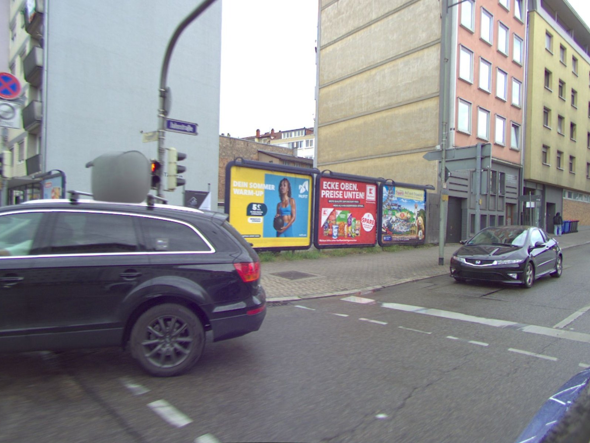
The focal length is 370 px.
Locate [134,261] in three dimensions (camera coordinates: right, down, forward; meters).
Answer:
(-1.56, 0.38, 3.47)

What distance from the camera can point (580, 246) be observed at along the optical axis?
71.8 feet

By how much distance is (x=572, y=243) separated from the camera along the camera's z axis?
23110 mm

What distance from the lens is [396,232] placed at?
17.2 metres

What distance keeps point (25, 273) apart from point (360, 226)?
1347 cm

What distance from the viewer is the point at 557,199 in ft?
104

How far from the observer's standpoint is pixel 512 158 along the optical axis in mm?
25282

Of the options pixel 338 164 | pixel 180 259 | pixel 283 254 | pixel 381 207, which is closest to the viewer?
pixel 180 259

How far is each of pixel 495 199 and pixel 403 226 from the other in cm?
1019

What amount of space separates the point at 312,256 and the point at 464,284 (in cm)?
542

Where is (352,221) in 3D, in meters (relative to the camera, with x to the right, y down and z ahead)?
(2.34, 0.01, 15.23)

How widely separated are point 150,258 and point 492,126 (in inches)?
969

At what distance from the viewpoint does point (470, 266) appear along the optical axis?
9.48 meters

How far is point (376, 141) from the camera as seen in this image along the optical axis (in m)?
23.5

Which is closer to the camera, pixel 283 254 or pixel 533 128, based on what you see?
pixel 283 254

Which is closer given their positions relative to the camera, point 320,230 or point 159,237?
point 159,237

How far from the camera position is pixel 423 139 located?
72.5 feet

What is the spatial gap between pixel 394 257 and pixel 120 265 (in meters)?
12.4

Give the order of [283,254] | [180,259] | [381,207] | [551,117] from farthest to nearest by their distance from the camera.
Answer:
1. [551,117]
2. [381,207]
3. [283,254]
4. [180,259]

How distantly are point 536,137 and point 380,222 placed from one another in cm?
1781

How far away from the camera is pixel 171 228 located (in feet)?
12.8

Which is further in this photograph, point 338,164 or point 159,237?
point 338,164

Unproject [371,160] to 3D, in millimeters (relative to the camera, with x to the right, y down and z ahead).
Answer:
(4858, -3762, 23789)
